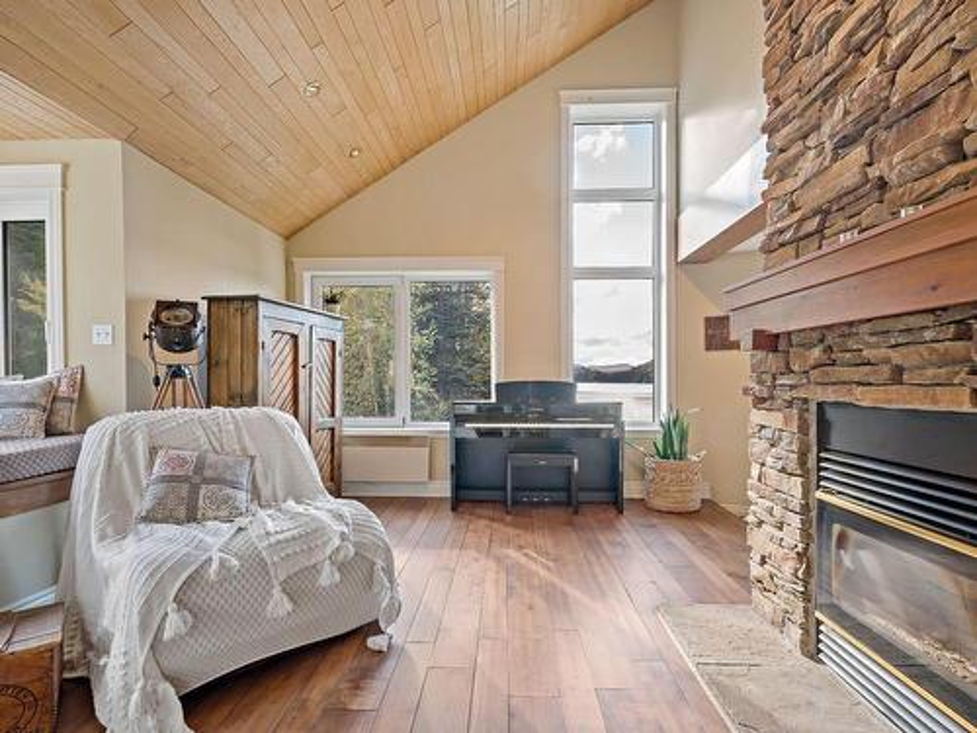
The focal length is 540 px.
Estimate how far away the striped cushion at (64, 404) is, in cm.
276.0
